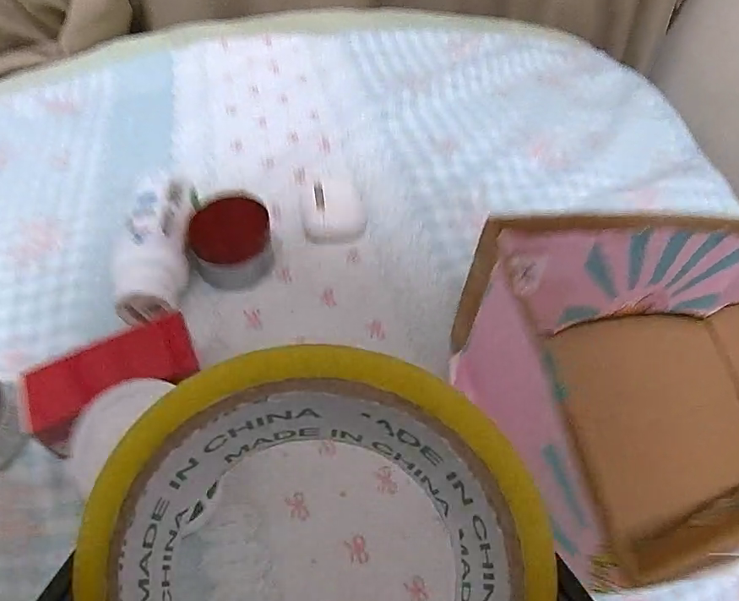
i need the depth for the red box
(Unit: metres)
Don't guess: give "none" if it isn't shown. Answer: Around 0.245 meters.
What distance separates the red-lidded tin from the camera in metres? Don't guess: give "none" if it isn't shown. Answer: Around 0.320 meters.
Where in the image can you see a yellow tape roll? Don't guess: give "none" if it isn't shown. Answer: (x=109, y=513)
